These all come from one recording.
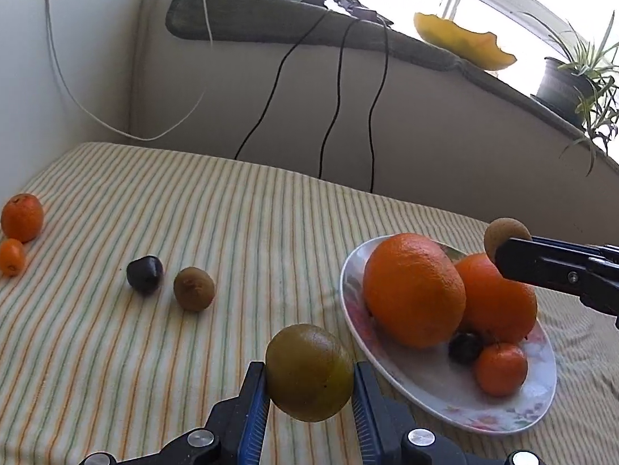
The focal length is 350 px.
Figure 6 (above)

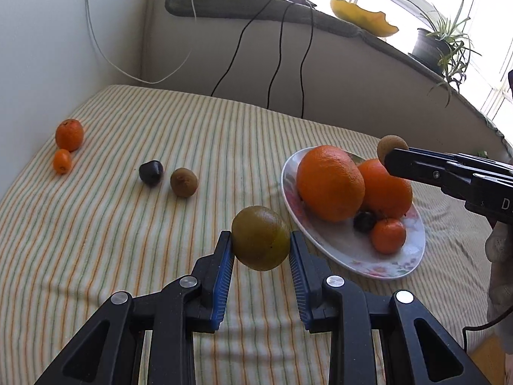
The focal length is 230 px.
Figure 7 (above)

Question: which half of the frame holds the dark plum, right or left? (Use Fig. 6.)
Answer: right

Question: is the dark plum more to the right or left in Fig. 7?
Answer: right

